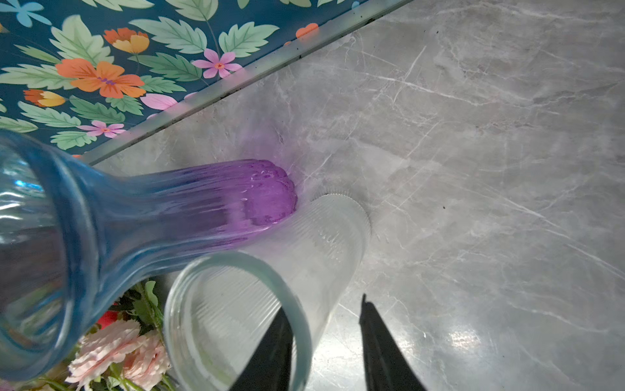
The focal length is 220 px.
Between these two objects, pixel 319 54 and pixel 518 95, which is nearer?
pixel 518 95

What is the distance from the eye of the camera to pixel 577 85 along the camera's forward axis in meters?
0.214

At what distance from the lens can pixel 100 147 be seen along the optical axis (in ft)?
1.287

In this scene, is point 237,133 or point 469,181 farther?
point 237,133

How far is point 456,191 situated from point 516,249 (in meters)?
0.081

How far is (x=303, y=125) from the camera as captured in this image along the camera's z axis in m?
0.285

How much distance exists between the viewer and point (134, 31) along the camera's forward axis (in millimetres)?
230

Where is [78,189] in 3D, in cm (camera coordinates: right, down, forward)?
(-10.0, 0.0, 8.7)

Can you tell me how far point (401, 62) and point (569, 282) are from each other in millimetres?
278

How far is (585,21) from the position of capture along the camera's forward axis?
0.212 meters

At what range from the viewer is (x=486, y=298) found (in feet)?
0.785

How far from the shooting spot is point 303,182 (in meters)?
0.287

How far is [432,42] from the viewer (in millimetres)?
246

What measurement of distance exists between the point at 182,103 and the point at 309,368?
396mm

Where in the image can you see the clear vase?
[321,237]

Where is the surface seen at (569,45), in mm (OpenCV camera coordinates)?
(240, -133, 215)

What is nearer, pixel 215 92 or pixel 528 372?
pixel 528 372

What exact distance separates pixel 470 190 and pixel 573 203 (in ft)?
0.302
